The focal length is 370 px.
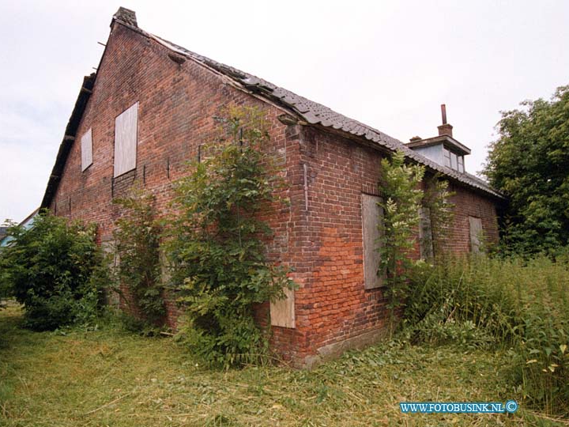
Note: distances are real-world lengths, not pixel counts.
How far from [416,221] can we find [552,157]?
29.7 ft

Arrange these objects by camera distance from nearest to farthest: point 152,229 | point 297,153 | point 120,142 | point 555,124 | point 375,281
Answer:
point 297,153 < point 375,281 < point 152,229 < point 120,142 < point 555,124

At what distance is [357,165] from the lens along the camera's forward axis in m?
6.43

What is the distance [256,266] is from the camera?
221 inches

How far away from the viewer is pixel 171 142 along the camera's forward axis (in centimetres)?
801

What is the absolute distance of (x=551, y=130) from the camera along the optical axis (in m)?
12.3

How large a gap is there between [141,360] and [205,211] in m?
2.78

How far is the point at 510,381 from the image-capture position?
4.32 metres

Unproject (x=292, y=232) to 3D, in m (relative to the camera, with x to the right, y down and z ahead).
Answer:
(0.12, 0.28, 5.35)

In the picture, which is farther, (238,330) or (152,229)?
(152,229)

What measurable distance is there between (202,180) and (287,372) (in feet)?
10.0

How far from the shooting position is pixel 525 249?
1253 cm

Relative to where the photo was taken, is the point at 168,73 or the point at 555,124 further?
the point at 555,124

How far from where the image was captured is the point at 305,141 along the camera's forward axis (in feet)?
18.1

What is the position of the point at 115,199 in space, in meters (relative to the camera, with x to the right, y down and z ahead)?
(-3.66, -0.30, 7.85)

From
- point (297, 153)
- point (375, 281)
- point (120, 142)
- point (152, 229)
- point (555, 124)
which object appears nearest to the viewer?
point (297, 153)

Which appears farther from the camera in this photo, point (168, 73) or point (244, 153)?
point (168, 73)

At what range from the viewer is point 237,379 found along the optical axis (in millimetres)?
4952

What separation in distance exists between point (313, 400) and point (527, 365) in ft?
7.97

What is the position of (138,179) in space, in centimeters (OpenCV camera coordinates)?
(-359, -83, 893)

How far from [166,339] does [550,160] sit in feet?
42.7

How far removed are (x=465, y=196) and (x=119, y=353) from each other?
9926 mm

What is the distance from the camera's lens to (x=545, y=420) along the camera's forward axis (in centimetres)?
374
